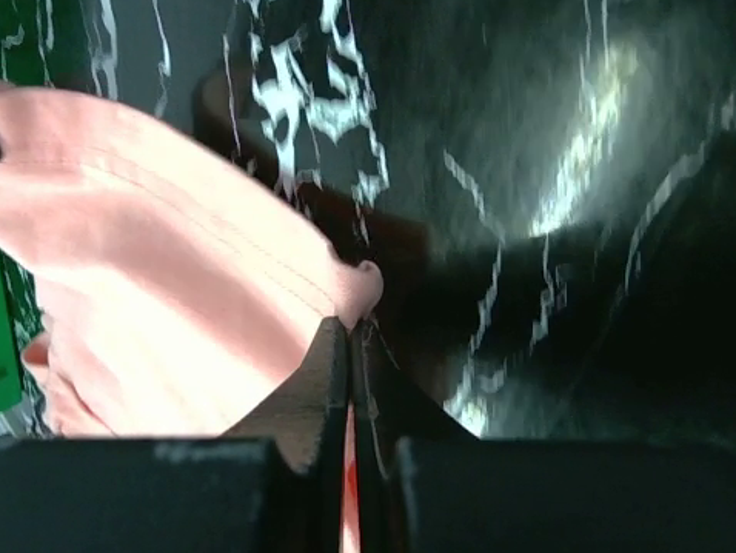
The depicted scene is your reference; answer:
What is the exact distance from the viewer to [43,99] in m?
0.18

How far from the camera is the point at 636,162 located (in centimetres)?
10.0

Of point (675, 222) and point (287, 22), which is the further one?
point (287, 22)

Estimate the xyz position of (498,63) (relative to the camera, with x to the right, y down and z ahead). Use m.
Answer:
(0.024, -0.040, 0.111)

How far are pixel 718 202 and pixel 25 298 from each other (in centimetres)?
41.5

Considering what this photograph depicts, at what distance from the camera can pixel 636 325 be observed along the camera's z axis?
109 millimetres

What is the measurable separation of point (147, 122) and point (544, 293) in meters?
0.13

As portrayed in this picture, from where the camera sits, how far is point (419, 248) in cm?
13.9

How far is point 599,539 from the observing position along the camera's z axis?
32mm

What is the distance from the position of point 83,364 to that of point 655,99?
282 millimetres

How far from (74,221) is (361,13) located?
0.13m

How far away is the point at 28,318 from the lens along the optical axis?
40.6cm

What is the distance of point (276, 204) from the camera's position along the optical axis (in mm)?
159

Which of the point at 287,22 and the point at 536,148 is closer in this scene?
the point at 536,148

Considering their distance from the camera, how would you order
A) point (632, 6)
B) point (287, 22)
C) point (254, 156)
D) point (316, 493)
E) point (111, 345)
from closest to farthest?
1. point (316, 493)
2. point (632, 6)
3. point (287, 22)
4. point (254, 156)
5. point (111, 345)

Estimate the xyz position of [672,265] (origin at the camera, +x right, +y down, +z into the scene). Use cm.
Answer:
(5.1, -0.2, 10.1)

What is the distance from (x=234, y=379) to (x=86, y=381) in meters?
0.15

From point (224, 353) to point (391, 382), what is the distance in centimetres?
9.7

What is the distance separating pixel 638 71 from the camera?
95 mm

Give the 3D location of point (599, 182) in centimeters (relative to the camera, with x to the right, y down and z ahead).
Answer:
(4.0, -1.6, 10.5)

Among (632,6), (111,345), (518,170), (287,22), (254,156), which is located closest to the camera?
(632,6)

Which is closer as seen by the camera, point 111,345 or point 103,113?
point 103,113

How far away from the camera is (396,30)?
0.407 ft
